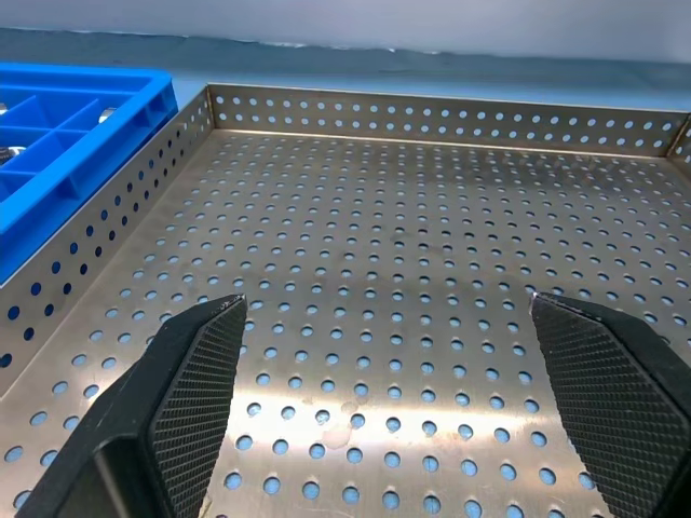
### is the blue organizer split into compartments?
Yes, it has dividers.

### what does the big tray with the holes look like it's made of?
It looks like bare metal, probably stainless steel.

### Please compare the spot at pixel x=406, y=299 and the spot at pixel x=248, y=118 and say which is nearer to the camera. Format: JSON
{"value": "spot at pixel x=406, y=299"}

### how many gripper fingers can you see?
Two gripper fingers are visible.

